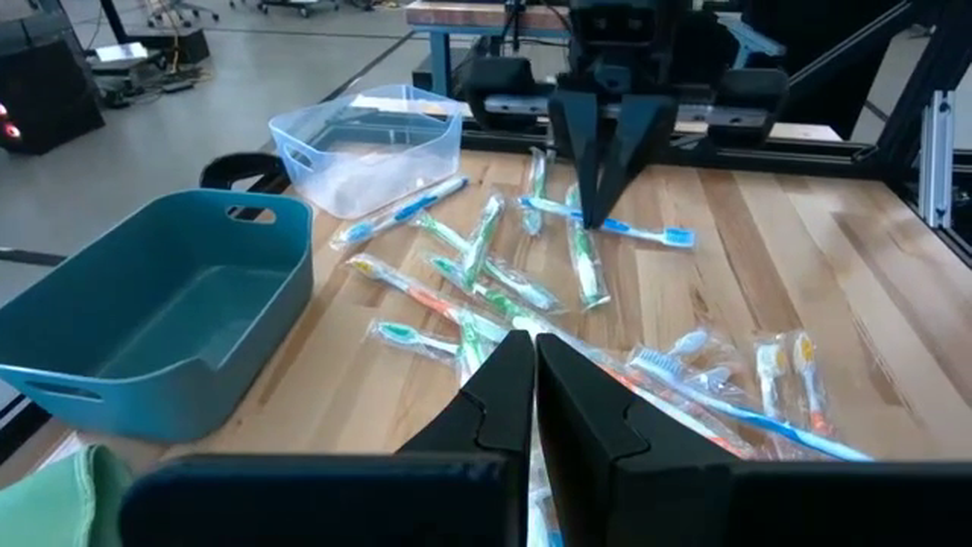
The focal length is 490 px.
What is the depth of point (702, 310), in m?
0.424
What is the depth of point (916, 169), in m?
0.582
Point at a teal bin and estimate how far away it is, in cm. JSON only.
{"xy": [143, 333], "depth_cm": 39.3}
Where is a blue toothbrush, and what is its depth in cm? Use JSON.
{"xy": [653, 362], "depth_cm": 33.4}
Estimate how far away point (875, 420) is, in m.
0.335
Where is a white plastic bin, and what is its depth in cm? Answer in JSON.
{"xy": [366, 145], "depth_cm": 69.5}
